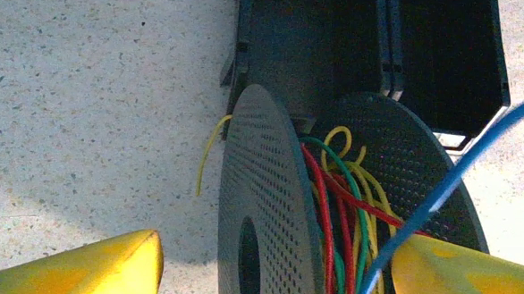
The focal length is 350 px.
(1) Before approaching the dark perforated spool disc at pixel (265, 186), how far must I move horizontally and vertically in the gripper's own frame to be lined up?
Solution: Left: 0.5 centimeters, down: 2.2 centimeters.
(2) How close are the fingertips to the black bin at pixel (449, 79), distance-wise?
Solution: 32.8 centimeters.
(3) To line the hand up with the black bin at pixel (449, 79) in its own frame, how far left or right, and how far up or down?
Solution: Right: 17.5 centimeters, down: 4.7 centimeters.
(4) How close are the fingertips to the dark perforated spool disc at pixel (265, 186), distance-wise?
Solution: 6.2 centimeters.
